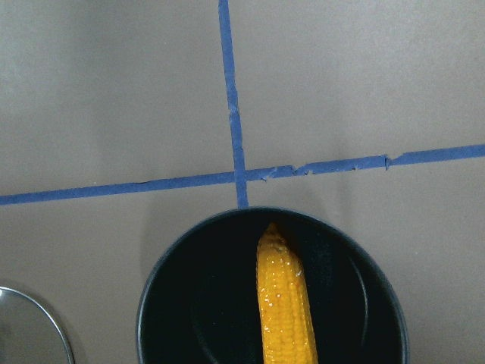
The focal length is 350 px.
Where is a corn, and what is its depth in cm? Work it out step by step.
Position in the image: (286, 329)
Opposite edges: (257, 297), (306, 292)
Apparent size = √((306 - 257)² + (297 - 292)²) = 49 px
Actual size ≈ 3.7 cm
Depth = focal length × actual size / apparent size = 350 × 3.7 / 49 = 26.4 cm
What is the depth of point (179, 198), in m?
0.330
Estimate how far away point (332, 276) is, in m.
0.299
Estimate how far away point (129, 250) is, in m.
0.338
